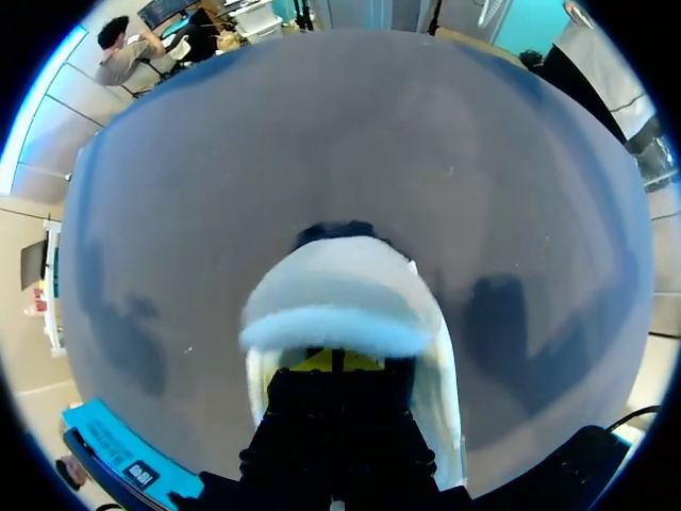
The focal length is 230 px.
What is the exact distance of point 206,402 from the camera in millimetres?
166

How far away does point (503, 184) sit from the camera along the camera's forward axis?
15.1cm

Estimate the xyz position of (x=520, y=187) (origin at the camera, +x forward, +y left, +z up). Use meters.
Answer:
(0.149, -0.168, 0.067)

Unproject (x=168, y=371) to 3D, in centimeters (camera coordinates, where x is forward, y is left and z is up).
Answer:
(17.3, 18.7, -12.1)

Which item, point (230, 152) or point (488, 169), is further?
point (230, 152)

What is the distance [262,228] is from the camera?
0.552 ft

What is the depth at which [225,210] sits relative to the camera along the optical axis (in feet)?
0.568

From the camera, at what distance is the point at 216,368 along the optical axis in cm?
16.7

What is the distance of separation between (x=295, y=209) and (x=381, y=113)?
114 millimetres

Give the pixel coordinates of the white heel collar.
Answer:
(341, 320)

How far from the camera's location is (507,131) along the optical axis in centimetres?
15.2

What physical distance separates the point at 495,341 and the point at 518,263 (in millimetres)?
68

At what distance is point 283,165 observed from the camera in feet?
0.557

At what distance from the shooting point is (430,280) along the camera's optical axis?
0.154 meters

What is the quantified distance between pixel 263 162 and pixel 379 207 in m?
0.105

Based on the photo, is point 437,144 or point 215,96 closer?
point 437,144

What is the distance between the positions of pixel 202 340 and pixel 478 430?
276 mm

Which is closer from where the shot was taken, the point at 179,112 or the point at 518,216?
the point at 518,216
